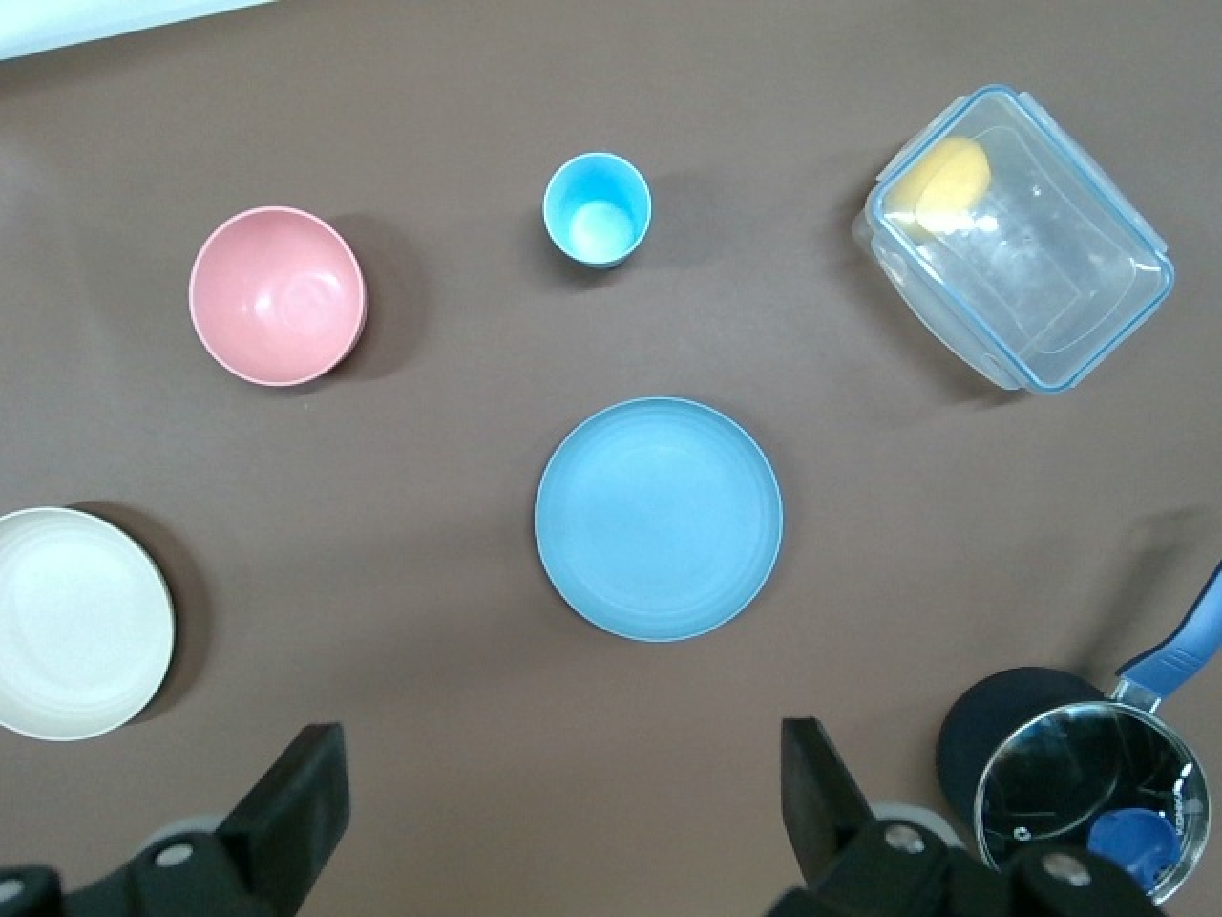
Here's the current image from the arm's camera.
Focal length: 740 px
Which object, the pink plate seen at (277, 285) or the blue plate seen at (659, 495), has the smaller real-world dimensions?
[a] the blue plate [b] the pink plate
b

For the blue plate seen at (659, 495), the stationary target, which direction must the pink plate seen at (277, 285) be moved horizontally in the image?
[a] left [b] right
b

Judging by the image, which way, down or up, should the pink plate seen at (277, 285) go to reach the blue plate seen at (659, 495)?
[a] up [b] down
b

